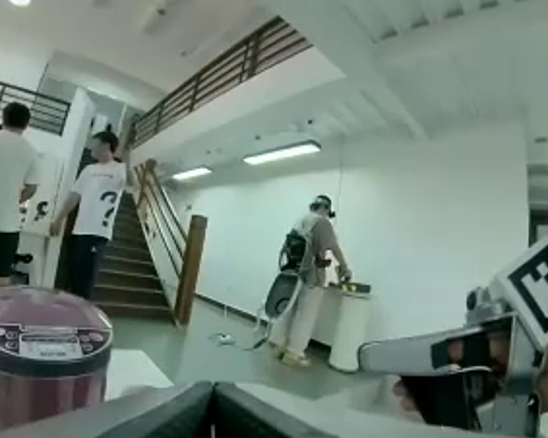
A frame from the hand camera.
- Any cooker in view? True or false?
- True.
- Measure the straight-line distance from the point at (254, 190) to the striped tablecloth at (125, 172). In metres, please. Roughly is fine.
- No striped tablecloth in view, so I can't say.
